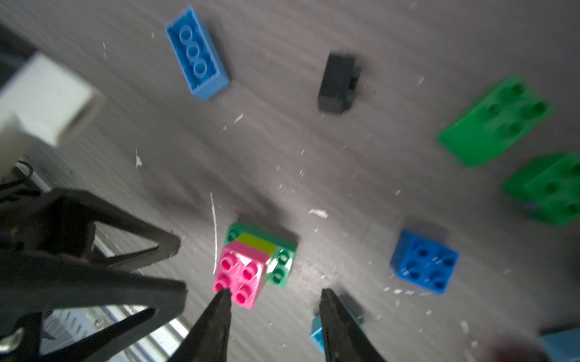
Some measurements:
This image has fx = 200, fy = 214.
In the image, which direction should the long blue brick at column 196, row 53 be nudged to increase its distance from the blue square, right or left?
left
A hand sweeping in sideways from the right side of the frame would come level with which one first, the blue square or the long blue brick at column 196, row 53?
the blue square
